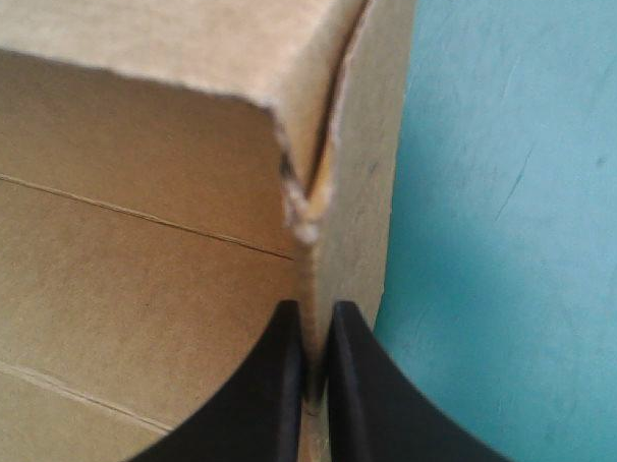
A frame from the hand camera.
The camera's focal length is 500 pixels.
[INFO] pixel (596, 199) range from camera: 24.4 cm
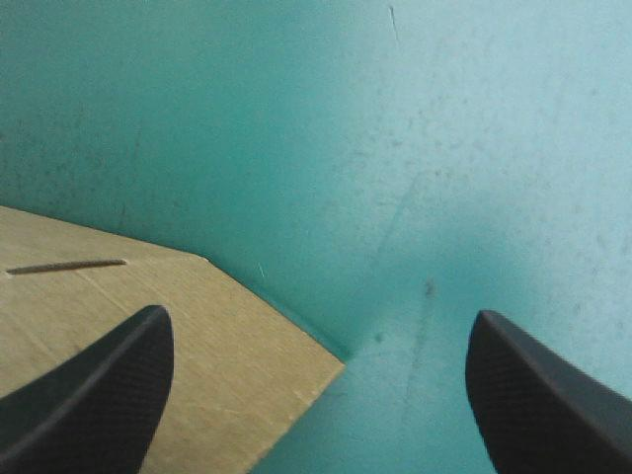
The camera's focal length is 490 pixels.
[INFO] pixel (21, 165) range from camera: 33.4 cm
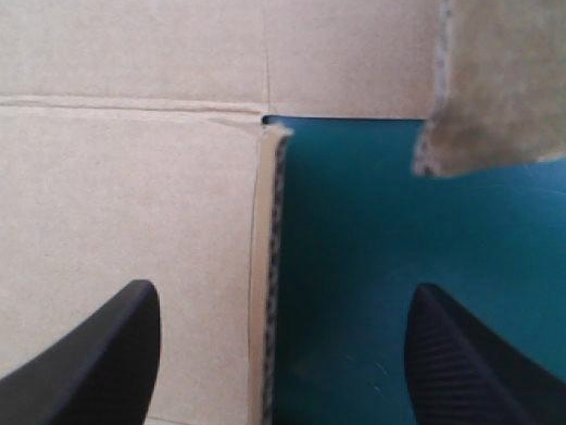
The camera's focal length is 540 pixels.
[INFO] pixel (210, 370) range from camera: 19.1 cm
